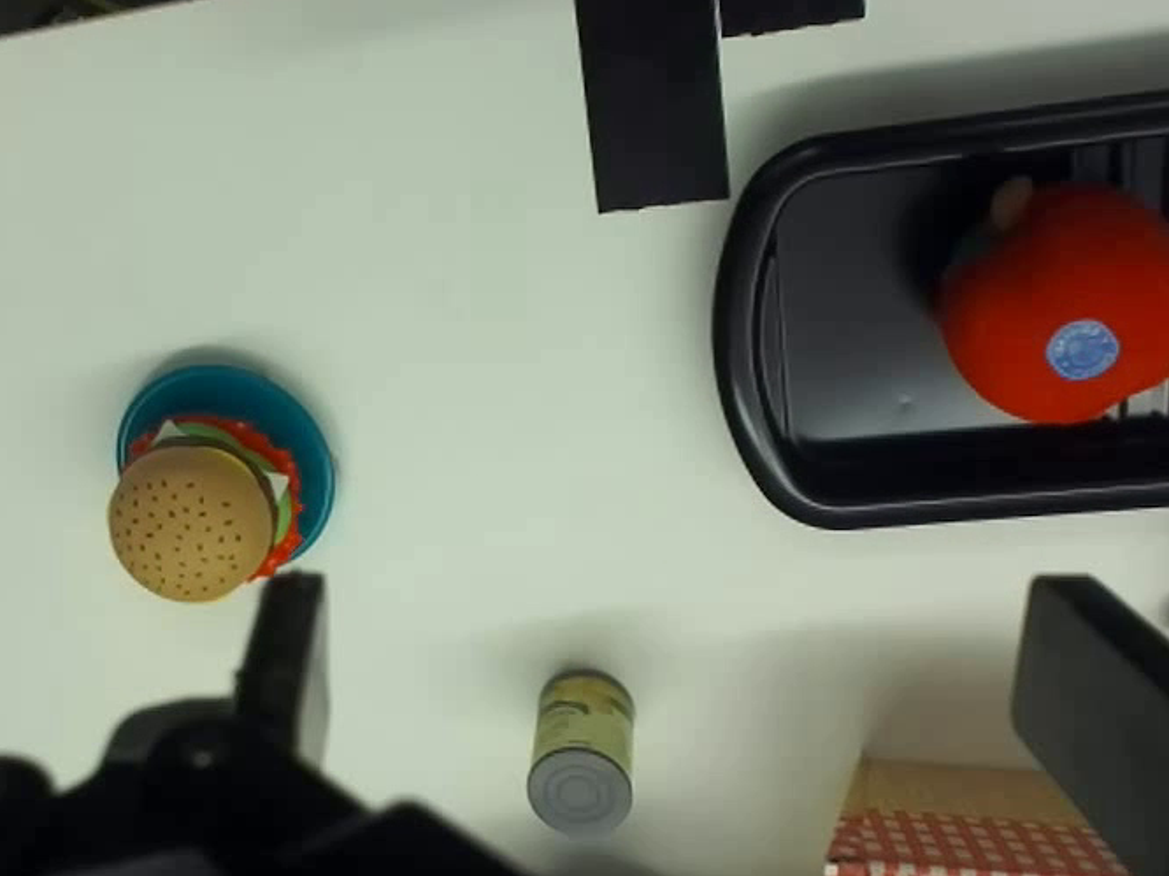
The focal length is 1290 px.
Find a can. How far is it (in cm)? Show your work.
Position in the image: (581, 743)
Endpoints: (578, 834), (581, 671)
Apparent span = sqrt((581 - 578)^2 + (834 - 671)^2) = 163 px
Real span ≈ 7.1 cm
Depth = focal length * real span / apparent span = 1290 * 7.1 / 163 = 56.2 cm
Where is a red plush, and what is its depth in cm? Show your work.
Position in the image: (1073, 304)
Endpoints: (1002, 234), (1146, 387)
Apparent span = sqrt((1146 - 1002)^2 + (387 - 234)^2) = 210 px
Real span ≈ 6.9 cm
Depth = focal length * real span / apparent span = 1290 * 6.9 / 210 = 42.4 cm
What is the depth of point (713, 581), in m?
0.554
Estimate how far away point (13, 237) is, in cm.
54.7
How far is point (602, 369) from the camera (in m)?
0.526
